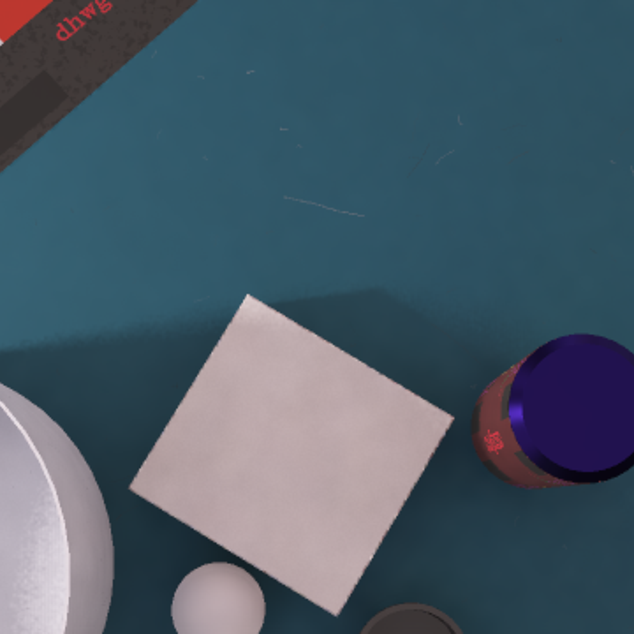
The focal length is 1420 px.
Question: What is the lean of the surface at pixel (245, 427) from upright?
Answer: 90°.

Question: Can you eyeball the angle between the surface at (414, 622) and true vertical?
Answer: 90°.

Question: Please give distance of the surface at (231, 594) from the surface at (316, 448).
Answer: 6.9 cm.

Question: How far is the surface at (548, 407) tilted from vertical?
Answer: 90°.

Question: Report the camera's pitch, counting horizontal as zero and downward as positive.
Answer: 82°.

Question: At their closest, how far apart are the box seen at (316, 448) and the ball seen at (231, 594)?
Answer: 0.4 cm.

